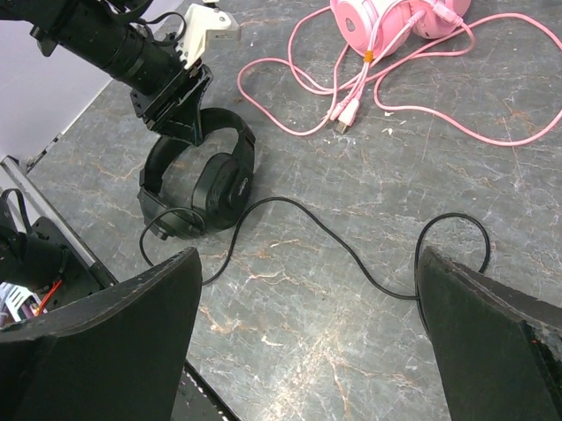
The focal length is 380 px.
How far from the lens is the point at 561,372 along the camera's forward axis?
59mm

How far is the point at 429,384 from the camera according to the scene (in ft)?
1.005

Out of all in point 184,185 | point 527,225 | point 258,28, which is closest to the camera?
point 527,225

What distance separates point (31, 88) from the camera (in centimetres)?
70.4

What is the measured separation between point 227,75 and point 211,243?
269 mm

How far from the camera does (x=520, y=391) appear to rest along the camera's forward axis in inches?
2.83

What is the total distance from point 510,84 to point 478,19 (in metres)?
0.108

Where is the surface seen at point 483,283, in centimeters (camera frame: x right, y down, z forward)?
(5.5, 2.0, 10.0)

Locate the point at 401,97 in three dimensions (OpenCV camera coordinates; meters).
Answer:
(0.141, -0.132, 0.436)

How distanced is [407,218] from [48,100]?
2.256 feet

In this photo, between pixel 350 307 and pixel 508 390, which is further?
pixel 350 307

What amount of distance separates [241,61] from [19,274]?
1.327 feet

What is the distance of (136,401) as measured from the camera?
97 mm

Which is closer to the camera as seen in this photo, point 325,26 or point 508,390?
point 508,390

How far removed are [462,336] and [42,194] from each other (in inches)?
27.20

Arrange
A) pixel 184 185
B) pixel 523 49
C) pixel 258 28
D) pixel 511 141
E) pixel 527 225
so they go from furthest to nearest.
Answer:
pixel 258 28 > pixel 184 185 > pixel 523 49 > pixel 511 141 > pixel 527 225

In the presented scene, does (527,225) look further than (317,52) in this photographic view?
No

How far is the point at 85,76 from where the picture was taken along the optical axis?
751mm

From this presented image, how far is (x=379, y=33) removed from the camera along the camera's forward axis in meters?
0.408

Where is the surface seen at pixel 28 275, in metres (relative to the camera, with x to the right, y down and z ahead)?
(-0.307, 0.080, 0.492)

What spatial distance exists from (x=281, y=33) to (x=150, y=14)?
0.347 m

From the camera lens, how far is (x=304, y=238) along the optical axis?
412 millimetres

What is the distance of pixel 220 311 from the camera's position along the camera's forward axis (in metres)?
0.417
